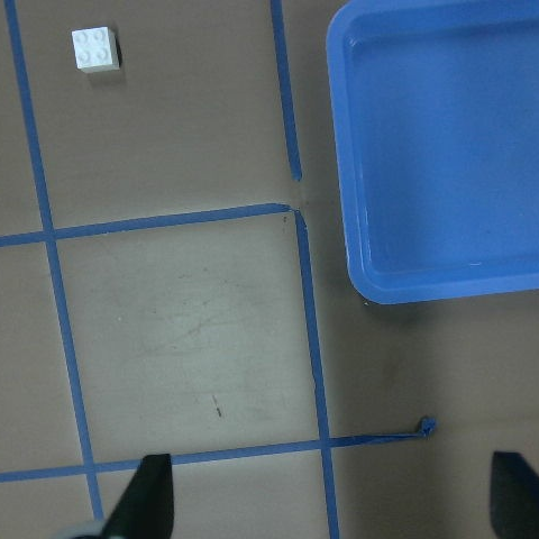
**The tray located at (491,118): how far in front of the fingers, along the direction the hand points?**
34.0 cm

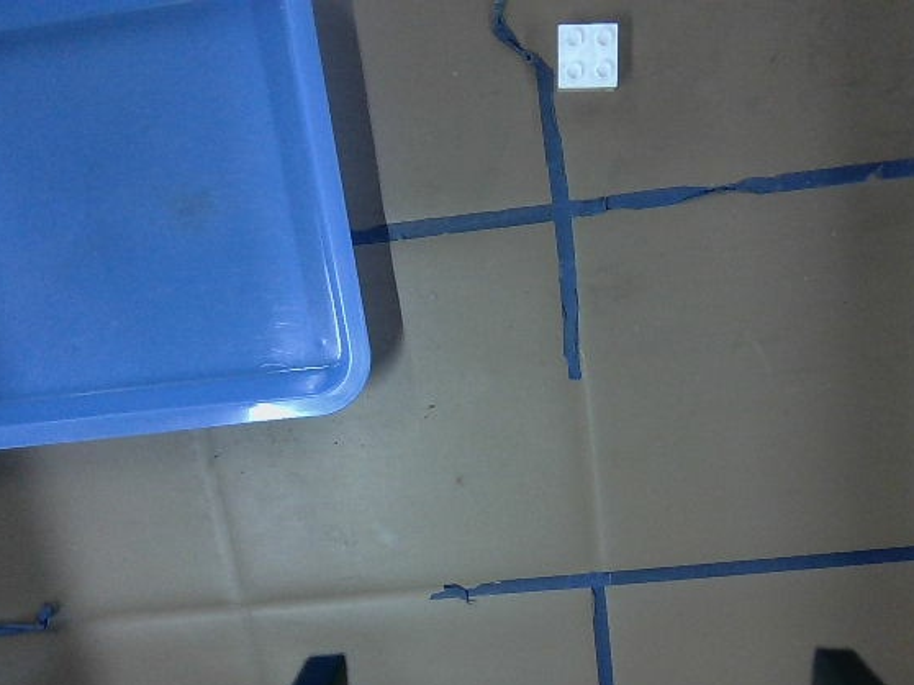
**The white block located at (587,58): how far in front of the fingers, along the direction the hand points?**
26.5 cm

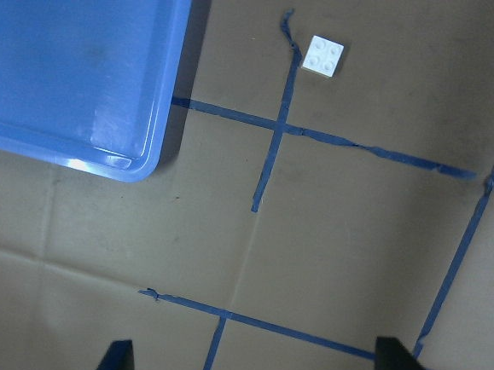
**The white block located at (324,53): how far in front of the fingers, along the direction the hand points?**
25.7 cm

